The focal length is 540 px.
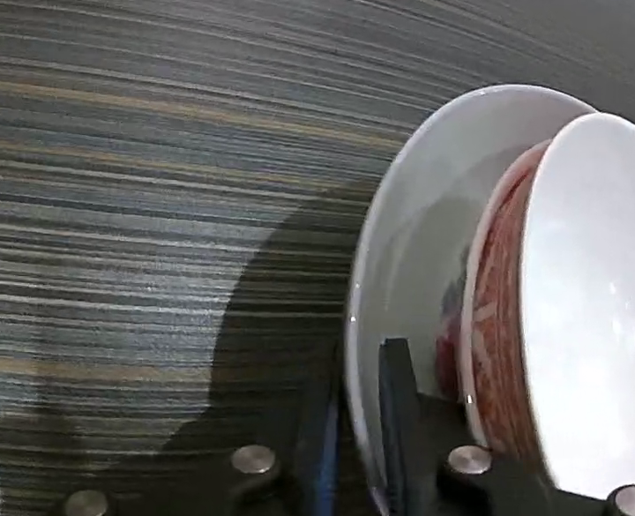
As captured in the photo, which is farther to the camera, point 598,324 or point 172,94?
point 172,94

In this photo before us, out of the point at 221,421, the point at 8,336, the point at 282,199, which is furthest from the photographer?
the point at 282,199

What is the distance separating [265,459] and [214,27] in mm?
139

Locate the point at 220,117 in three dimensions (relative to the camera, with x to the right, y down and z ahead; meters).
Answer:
(-0.030, -0.042, 0.160)

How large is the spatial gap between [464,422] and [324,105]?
0.387 ft

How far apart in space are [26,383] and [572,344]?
0.136 m

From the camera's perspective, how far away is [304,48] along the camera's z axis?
179 mm

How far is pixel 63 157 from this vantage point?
137mm

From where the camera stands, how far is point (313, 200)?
0.168m

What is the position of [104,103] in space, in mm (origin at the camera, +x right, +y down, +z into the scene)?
(-63, -43, 145)

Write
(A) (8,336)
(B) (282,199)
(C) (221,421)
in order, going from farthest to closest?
(B) (282,199) > (C) (221,421) > (A) (8,336)

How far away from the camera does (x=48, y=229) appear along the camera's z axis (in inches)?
5.19

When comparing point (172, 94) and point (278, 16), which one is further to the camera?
point (278, 16)

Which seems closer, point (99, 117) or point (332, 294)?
point (99, 117)

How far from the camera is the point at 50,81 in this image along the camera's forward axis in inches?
5.45

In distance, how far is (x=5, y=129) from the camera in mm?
130

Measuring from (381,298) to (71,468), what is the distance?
90 mm

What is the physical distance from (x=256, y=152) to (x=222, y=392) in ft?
0.236

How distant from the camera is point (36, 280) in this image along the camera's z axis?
0.128m

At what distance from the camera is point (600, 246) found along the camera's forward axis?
0.416 ft

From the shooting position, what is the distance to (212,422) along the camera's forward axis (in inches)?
5.54

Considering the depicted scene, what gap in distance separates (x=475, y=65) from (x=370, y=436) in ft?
0.563

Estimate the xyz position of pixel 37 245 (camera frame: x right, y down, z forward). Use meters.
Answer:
(-0.074, -0.002, 0.130)
